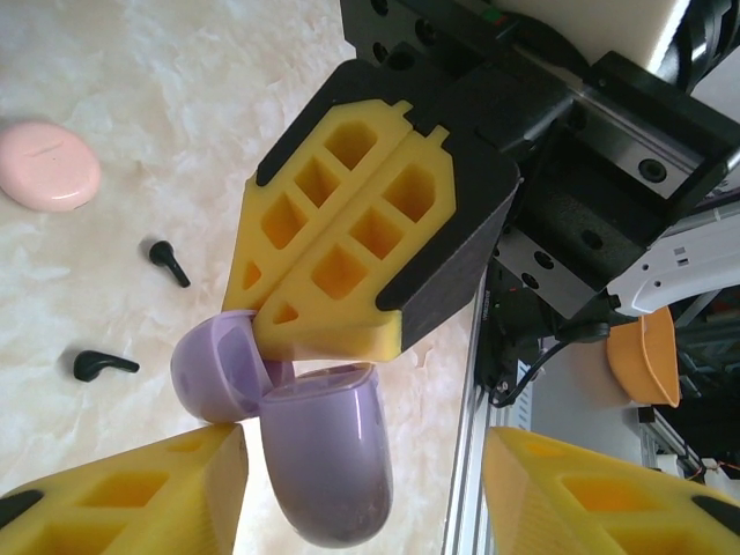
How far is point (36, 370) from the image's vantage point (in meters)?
0.225

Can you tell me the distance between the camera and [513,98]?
0.304 feet

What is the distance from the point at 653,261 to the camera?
1.342ft

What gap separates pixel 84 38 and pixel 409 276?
1.026 feet

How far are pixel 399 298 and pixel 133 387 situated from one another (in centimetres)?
21.9

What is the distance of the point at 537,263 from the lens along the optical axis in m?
0.133

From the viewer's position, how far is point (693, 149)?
0.294ft

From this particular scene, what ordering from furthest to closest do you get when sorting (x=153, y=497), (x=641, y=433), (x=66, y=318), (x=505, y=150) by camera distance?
(x=641, y=433)
(x=66, y=318)
(x=505, y=150)
(x=153, y=497)

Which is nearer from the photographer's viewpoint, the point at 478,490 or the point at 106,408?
the point at 106,408

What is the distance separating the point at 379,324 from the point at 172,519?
1.93 inches

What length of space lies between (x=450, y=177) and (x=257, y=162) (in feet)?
0.969

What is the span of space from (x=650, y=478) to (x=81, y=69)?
0.346 m

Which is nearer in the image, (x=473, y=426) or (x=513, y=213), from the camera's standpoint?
(x=513, y=213)

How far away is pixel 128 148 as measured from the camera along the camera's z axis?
29.0 centimetres

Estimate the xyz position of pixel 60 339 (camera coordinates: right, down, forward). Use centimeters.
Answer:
(-15.8, 3.0, 23.5)

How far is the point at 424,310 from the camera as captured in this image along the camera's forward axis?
0.104 meters

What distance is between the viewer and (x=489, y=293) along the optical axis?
0.553 metres

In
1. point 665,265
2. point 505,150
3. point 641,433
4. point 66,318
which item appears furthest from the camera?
point 641,433

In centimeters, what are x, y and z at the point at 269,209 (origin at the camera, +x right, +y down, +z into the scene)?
(-2.2, -1.7, 10.6)

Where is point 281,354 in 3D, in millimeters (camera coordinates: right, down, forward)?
(-18, 16, 102)

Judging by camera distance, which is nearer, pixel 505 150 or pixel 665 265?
pixel 505 150

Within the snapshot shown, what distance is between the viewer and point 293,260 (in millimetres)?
102

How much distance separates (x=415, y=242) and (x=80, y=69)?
0.960 ft
